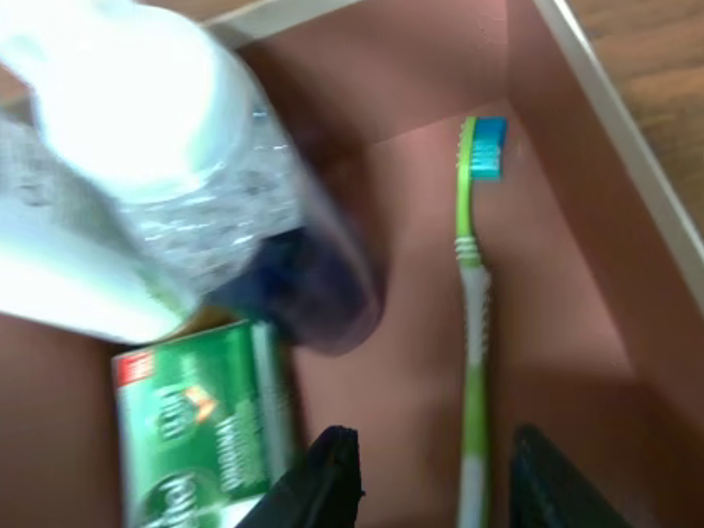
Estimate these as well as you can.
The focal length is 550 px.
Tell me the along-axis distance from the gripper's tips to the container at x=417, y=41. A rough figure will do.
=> About 5 inches along the axis.
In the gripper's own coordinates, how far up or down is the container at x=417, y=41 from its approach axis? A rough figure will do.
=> It's 2 inches up in the gripper's frame.
